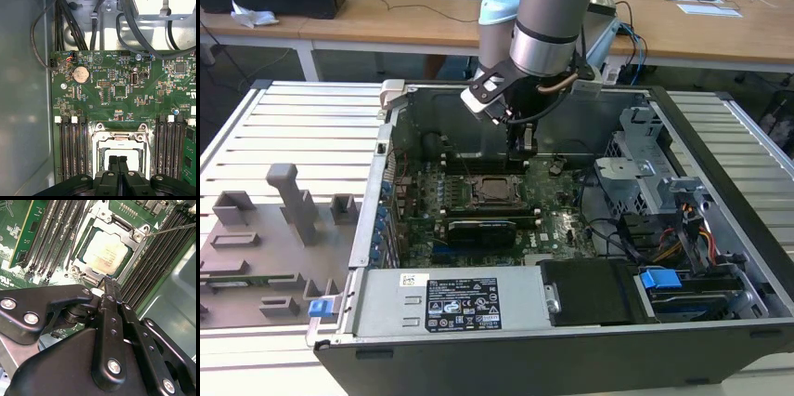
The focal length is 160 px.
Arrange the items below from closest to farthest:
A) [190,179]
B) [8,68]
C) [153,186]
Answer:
1. [153,186]
2. [8,68]
3. [190,179]

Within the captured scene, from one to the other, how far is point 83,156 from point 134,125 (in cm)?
8.0

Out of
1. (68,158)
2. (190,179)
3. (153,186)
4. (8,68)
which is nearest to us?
(153,186)

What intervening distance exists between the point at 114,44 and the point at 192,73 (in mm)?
105

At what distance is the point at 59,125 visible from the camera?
207 mm

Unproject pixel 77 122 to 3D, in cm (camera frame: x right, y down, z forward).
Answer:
(-2.6, 3.2, 21.0)

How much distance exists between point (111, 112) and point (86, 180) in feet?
0.37

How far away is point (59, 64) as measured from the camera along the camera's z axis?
8.27 inches

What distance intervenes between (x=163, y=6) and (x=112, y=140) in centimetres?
15.3

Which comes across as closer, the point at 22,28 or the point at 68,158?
the point at 22,28

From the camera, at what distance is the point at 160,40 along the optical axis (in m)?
0.20

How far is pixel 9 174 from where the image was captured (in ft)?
0.45

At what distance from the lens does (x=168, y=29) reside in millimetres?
197

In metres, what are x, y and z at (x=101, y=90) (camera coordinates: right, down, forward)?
(0.005, -0.009, 0.207)

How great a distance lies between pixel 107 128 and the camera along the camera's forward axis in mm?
210

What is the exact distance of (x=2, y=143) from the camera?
12.7 cm

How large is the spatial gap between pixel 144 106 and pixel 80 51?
10.7cm

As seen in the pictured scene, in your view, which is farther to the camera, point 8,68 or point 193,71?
point 193,71

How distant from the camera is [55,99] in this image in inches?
8.44

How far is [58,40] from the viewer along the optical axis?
8.73 inches

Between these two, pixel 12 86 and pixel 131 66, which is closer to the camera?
pixel 12 86

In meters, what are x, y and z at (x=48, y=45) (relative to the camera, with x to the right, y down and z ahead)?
(-0.061, -0.065, 0.205)

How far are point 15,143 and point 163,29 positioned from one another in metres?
0.21
